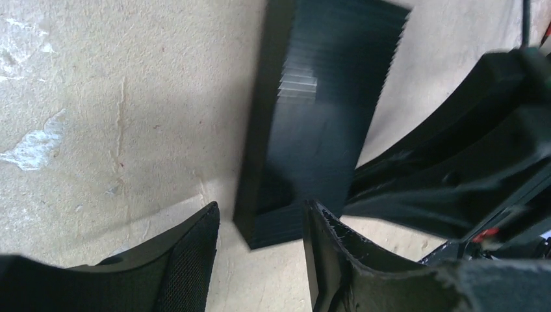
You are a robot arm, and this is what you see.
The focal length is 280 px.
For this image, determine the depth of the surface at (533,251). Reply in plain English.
The depth at the surface at (533,251) is 16.0in.

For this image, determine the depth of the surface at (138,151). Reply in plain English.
The depth at the surface at (138,151) is 5.3in.

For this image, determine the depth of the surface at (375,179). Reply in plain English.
The depth at the surface at (375,179) is 7.2in.

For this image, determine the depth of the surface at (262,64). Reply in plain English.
The depth at the surface at (262,64) is 5.7in.

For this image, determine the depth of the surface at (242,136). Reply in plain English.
The depth at the surface at (242,136) is 6.4in.

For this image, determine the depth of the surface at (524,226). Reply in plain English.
The depth at the surface at (524,226) is 5.7in.

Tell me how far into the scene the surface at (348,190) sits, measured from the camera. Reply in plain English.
The depth of the surface at (348,190) is 7.2in.

